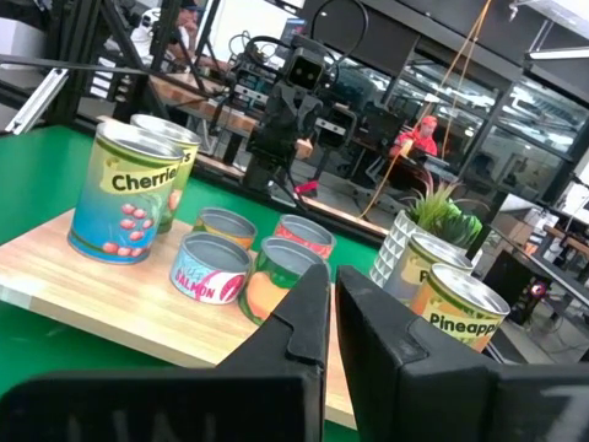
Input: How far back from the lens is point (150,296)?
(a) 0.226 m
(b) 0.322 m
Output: b
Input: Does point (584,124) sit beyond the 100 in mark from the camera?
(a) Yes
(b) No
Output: a
